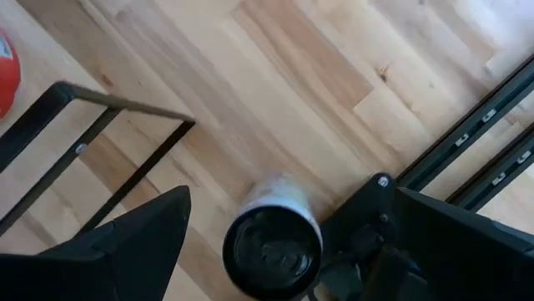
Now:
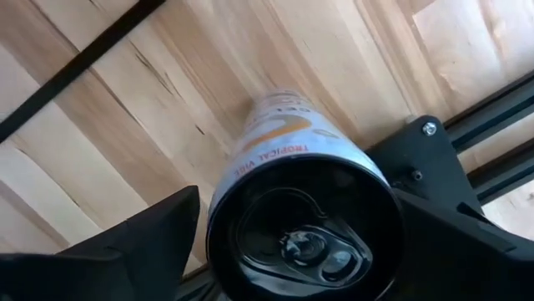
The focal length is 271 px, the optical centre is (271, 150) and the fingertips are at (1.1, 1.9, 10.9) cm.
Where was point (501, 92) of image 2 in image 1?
[434, 145]
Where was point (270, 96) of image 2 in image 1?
[266, 178]
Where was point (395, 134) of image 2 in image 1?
[360, 189]
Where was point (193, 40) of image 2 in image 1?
[209, 149]
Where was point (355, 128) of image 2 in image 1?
[332, 189]
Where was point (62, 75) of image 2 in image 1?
[127, 184]
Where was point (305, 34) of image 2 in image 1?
[284, 134]
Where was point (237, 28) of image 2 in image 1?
[237, 137]
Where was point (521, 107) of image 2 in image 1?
[447, 154]
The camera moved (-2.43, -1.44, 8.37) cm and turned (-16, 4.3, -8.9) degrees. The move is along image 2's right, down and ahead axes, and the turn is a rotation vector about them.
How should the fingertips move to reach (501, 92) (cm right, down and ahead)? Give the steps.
Match in image 1: (434, 145)
Lens distortion: small
With the camera's turn undone = (434, 145) rotated by (16, -4.3, 8.9) degrees = (417, 93)
Parallax in x = 417 - 501 = -84 px
Pixels from centre = 417 - 271 = 146 px
Depth = (focal length * move right - pixels from centre * move ahead) / parallax = (271 * (-2.43) - 146 * 8.37) / (-84) = (-658.53 - 1222.02) / (-84) = -1880.55 / (-84) = 22.4 cm
Right of the camera ~ 19.3 cm
Down from the camera ~ -4.9 cm
Offset = (right, down, depth) - fingertips = (19.3, -4.9, 22.4) - (1.1, 1.9, 10.9) = (18.2, -6.8, 11.5) cm
Is that point where the fingertips would close? no
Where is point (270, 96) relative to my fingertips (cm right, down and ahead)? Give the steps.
Match in image 1: (266, 178)
Lens distortion: small
With the camera's turn undone = (266, 178) rotated by (16, -4.3, 8.9) degrees = (247, 99)
Parallax in x = 247 - 270 = -23 px
Pixels from centre = 247 - 271 = -24 px
Depth = (focal length * move right - pixels from centre * move ahead) / parallax = (271 * (-2.43) - (-24) * 8.37) / (-23) = (-658.53 - (-200.88)) / (-23) = -457.65 / (-23) = 19.9 cm
Right of the camera = (x - centre x) * depth / focal length = (270 - 271) * 19.9 / 271 = -0.1 cm
Down from the camera = (y - centre y) * depth / focal length = (96 - 150) * 19.9 / 271 = -4.0 cm
Offset = (right, down, depth) - fingertips = (-0.1, -4.0, 19.9) - (1.1, 1.9, 10.9) = (-1.2, -5.9, 9.0) cm
Is that point where the fingertips would close? no
